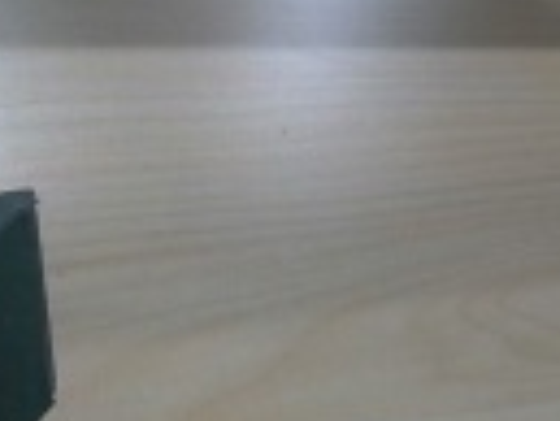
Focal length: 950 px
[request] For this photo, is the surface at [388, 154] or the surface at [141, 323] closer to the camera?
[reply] The surface at [141, 323].
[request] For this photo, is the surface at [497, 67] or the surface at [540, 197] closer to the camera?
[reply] The surface at [540, 197].
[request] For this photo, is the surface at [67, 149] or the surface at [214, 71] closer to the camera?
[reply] The surface at [67, 149].
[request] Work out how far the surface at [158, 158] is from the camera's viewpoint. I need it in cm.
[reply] 32.8 cm.
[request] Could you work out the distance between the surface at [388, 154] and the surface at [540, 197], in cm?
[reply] 6.0 cm.
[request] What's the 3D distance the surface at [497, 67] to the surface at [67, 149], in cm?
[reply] 23.4 cm.
